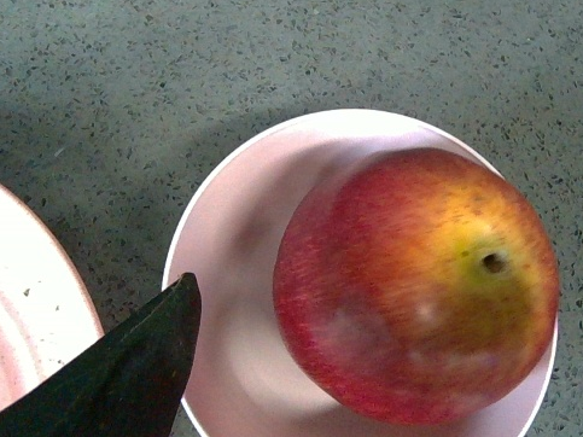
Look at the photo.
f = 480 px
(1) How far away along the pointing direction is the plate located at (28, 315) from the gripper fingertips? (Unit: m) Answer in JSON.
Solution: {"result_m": 0.037}
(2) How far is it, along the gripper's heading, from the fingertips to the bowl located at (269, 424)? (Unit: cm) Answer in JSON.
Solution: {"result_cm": 1.8}
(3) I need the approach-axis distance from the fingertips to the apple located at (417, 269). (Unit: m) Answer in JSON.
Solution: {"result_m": 0.008}
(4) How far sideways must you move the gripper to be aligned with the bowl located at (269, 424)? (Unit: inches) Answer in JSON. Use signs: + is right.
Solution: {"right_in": -1.3}
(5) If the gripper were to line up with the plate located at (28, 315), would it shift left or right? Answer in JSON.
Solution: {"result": "left"}
